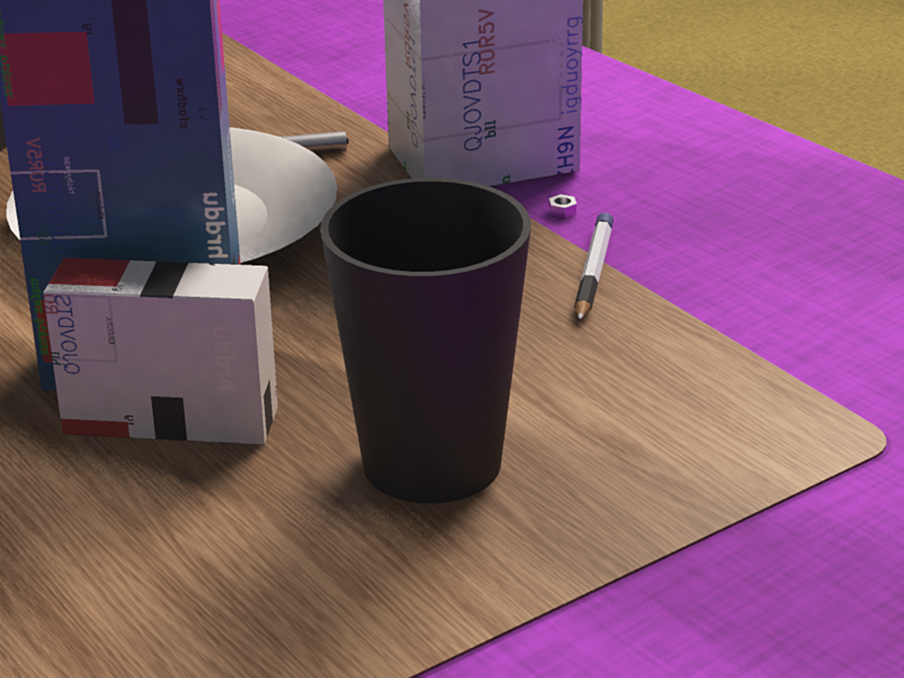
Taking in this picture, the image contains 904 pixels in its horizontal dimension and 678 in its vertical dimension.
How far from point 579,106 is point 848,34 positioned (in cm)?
200.6

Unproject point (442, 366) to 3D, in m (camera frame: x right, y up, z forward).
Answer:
(-0.004, -0.011, 0.779)

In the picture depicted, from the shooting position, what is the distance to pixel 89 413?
860 mm

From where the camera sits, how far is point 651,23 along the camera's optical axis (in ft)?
9.91

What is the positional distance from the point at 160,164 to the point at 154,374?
3.42 inches

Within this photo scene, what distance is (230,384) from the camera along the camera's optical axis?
844 mm

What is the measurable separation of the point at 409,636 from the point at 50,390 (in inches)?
9.28

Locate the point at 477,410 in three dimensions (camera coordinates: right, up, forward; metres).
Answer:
(0.010, -0.028, 0.799)

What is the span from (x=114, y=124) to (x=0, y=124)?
11.50 inches

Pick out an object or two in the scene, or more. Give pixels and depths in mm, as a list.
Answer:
- cup (428, 328): 767 mm
- nut (562, 207): 1030 mm

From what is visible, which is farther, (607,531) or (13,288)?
(13,288)

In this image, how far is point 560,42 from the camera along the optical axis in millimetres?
1034

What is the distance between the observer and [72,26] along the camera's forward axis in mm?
811

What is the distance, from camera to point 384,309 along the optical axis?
76.6 centimetres

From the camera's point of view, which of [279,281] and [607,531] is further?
[279,281]

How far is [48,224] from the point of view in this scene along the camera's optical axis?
2.806 ft

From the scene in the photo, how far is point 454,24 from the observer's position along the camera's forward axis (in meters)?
1.01

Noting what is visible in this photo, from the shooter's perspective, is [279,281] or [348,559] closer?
[348,559]
